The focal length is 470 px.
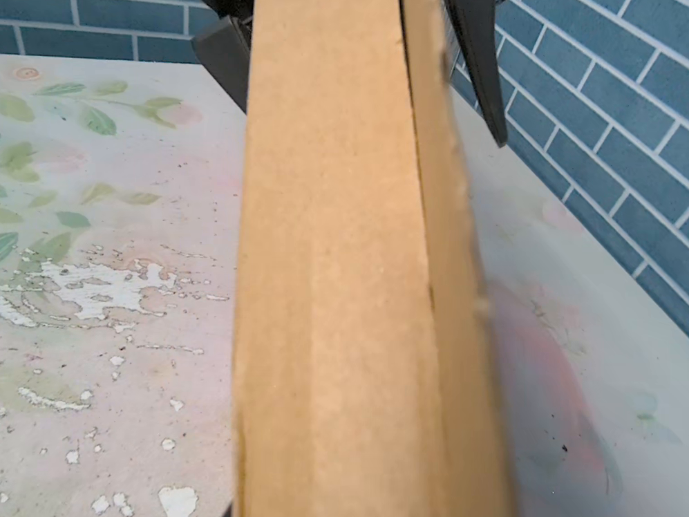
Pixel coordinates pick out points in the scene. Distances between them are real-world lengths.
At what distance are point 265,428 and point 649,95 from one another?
55.6 cm

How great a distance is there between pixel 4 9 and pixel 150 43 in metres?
0.155

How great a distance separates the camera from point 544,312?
1.379ft

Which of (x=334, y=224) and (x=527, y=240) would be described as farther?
(x=527, y=240)

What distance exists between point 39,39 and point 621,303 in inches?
27.79

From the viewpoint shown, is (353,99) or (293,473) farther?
(353,99)

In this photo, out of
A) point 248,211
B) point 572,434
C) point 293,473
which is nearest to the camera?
point 293,473

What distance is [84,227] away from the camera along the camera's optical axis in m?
0.366

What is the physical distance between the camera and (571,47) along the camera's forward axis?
558 millimetres

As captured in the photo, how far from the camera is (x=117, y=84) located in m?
0.511

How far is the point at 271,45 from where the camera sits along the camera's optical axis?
109 mm

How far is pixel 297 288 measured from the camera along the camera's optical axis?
83mm

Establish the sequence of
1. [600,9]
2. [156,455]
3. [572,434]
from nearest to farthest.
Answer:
[156,455] → [572,434] → [600,9]

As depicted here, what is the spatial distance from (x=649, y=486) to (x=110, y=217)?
0.441 m

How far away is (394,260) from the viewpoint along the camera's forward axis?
0.080 metres

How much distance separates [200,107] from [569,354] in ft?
1.432

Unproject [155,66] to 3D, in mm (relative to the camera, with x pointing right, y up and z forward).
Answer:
(-226, 215, 557)

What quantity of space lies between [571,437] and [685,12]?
39.5 cm

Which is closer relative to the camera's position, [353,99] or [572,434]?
[353,99]

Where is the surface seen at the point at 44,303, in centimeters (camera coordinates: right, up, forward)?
(-20.0, -2.8, 31.6)

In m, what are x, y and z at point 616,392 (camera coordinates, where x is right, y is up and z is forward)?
(0.219, -0.100, 0.376)

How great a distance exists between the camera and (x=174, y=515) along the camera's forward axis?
0.250 meters

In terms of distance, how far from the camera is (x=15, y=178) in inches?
15.12
